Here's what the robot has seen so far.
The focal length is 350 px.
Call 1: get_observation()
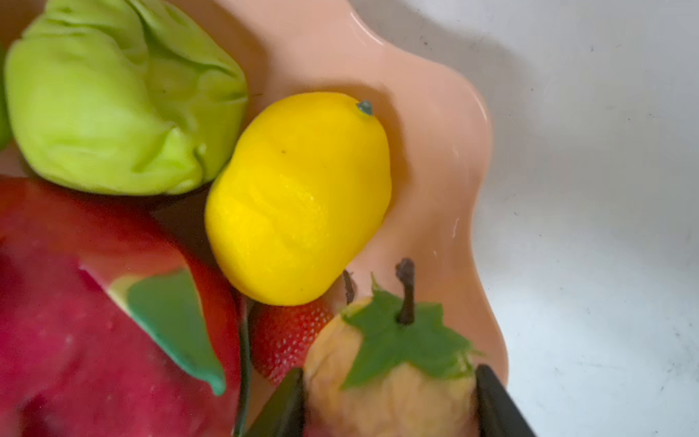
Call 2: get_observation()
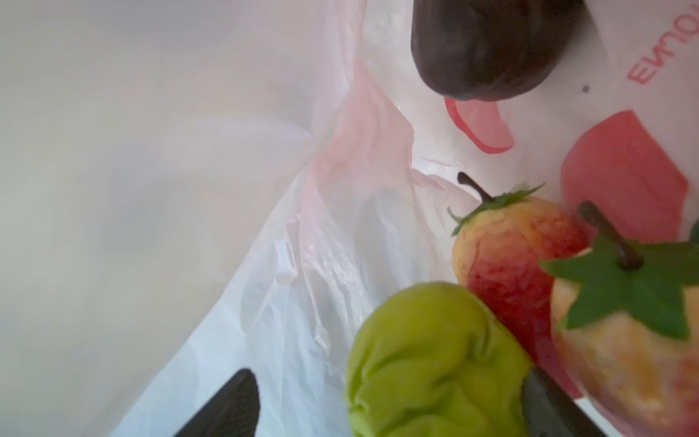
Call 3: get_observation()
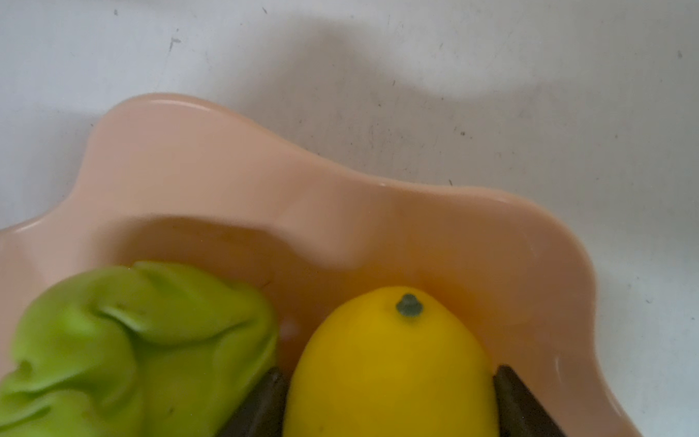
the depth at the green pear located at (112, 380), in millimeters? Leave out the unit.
81

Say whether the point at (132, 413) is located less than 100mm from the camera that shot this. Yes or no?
yes

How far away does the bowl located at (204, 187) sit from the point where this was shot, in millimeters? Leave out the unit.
101

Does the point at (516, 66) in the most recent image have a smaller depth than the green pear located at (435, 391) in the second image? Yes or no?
no

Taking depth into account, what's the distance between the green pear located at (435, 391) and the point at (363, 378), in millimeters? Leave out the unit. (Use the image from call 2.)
22

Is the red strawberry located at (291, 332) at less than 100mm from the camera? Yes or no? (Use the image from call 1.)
no

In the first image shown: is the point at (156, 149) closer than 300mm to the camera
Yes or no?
yes

